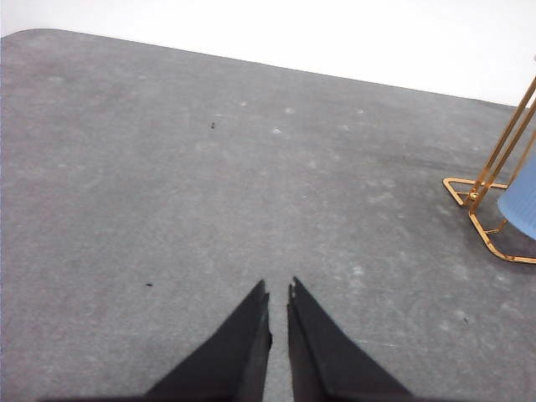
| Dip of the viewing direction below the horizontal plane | 35° |
